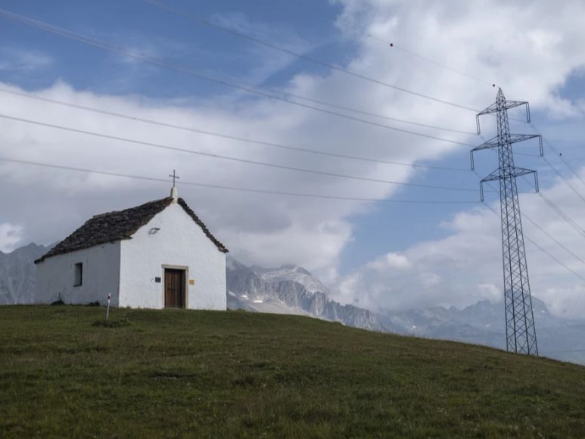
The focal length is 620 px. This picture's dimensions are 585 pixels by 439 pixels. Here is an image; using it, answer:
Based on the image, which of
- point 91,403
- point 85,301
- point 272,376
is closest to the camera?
point 91,403

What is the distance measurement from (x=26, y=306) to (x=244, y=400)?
28.4 meters

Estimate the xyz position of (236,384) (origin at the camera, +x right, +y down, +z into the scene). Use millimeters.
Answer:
(-1592, 4680, 17458)

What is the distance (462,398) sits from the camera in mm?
15899

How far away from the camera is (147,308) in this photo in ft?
125

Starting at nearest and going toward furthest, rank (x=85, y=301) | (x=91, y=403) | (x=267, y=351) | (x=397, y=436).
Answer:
(x=397, y=436) < (x=91, y=403) < (x=267, y=351) < (x=85, y=301)

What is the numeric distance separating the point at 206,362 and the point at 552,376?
12.5m

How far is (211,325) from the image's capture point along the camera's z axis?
3274cm

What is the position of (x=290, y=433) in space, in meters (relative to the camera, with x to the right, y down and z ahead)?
(-0.05, 4.39, 12.60)

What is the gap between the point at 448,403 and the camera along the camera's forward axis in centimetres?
1531

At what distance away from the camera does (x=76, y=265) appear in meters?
42.6

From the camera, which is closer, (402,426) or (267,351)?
(402,426)

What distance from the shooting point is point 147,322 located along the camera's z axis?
32084 mm

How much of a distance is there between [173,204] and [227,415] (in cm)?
2917

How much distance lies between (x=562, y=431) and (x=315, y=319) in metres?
28.7

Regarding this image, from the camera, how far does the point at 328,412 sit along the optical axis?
1407cm

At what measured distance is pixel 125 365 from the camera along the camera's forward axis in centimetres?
1917

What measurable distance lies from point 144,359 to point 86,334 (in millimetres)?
6507

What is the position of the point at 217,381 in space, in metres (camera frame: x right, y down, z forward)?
(-2.14, 4.61, 17.54)

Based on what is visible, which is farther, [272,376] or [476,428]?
[272,376]

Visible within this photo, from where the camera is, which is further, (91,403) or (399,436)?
(91,403)

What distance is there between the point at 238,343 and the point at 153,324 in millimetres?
7993

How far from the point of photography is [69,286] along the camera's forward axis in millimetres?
42729
